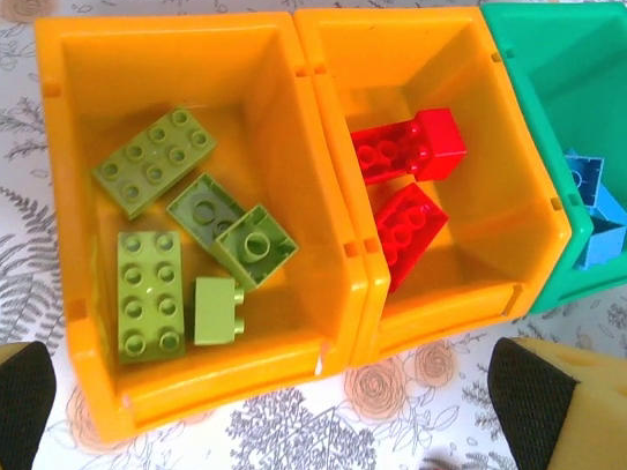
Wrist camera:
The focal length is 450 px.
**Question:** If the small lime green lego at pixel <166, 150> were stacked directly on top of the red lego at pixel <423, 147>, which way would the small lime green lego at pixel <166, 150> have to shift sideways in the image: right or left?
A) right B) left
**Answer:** A)

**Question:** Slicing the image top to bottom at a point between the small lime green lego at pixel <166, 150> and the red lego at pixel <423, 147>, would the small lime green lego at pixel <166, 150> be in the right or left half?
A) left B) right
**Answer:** A)

